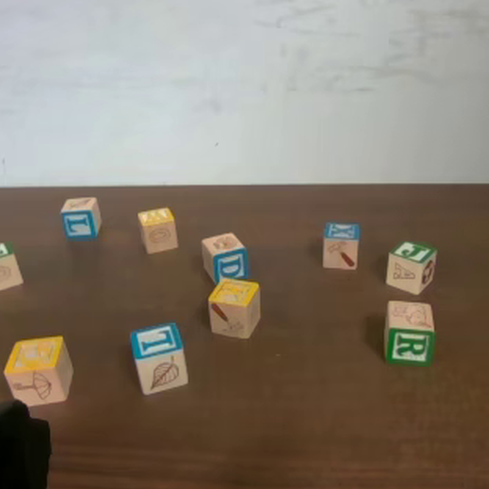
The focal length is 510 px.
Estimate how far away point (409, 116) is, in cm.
57.6
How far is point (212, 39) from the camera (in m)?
0.54
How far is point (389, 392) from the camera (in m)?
0.33
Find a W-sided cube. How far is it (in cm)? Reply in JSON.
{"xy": [408, 315], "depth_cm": 34.3}
